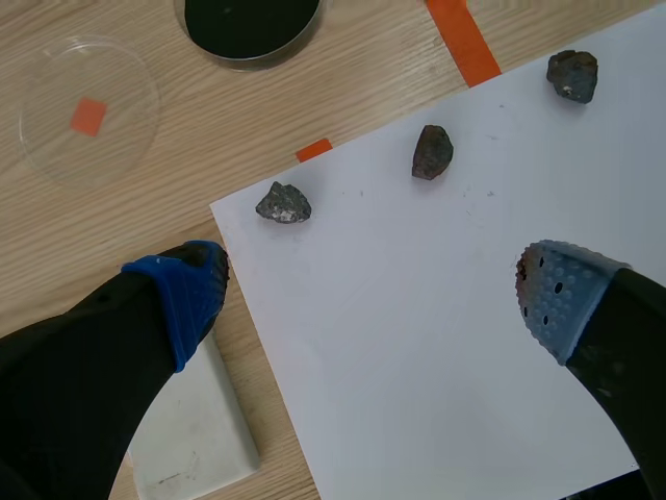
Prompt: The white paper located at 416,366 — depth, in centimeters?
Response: 21.0

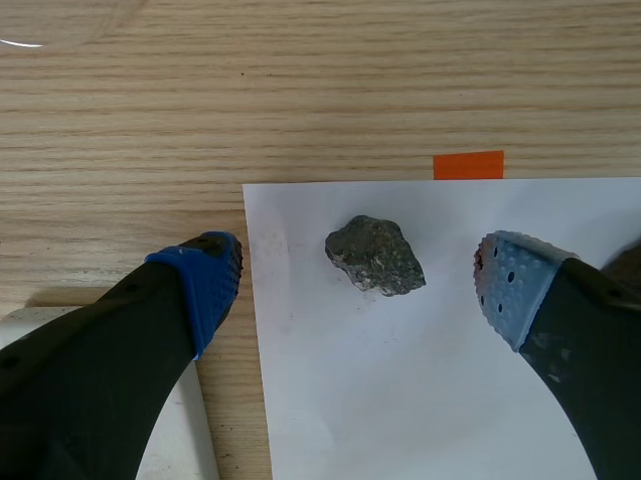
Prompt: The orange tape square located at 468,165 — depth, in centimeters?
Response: 11.6

